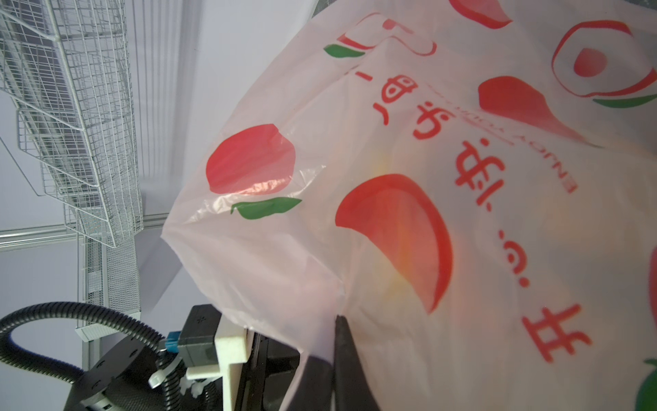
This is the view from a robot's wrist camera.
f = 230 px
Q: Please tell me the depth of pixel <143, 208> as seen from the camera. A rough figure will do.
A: 70 cm
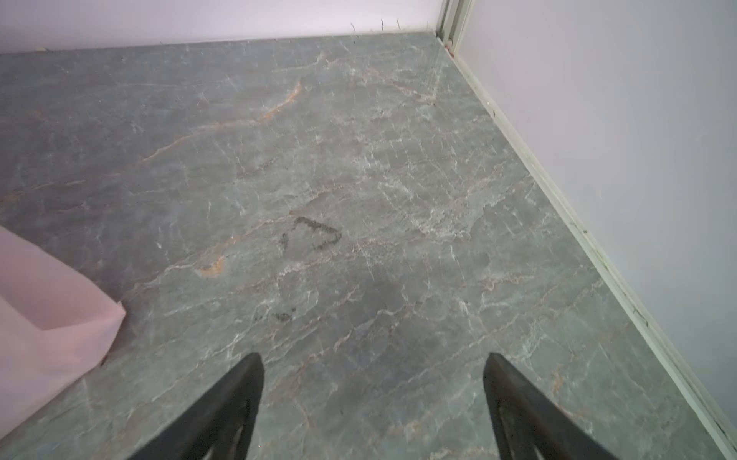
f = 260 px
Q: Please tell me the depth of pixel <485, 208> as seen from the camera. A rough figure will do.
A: 24 cm
